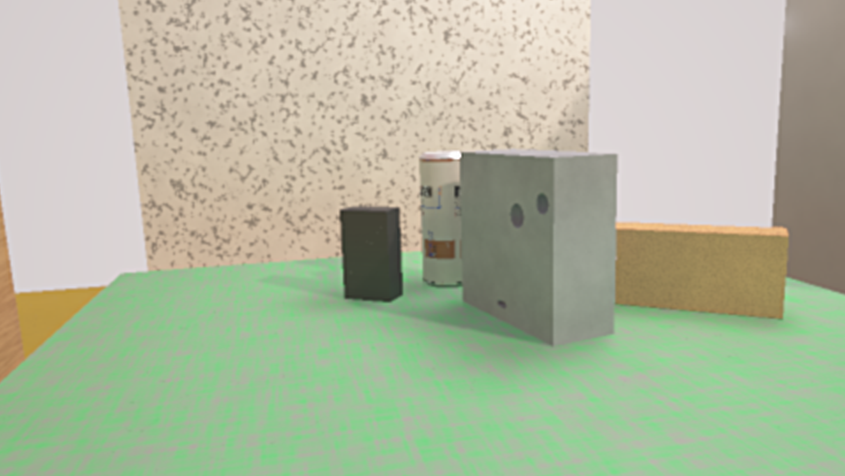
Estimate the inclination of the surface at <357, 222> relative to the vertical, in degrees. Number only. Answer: 0
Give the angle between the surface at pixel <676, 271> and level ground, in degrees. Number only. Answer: 90
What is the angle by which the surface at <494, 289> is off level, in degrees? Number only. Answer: 90
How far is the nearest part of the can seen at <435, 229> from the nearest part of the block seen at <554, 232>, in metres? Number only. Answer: 0.04
